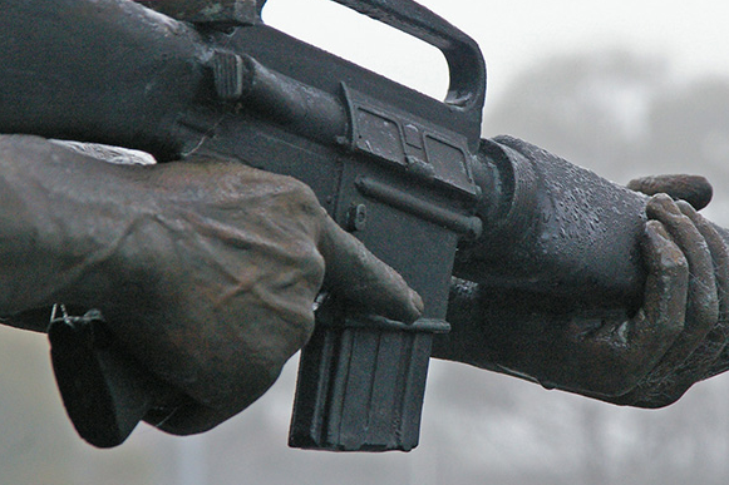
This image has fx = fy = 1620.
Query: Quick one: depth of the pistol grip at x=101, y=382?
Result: Around 83.5 cm.
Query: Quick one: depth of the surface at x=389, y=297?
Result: Around 88.3 cm.
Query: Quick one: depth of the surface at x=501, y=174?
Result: Around 104.6 cm.
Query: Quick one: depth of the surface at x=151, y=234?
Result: Around 76.3 cm.
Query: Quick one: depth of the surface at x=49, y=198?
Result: Around 72.9 cm.
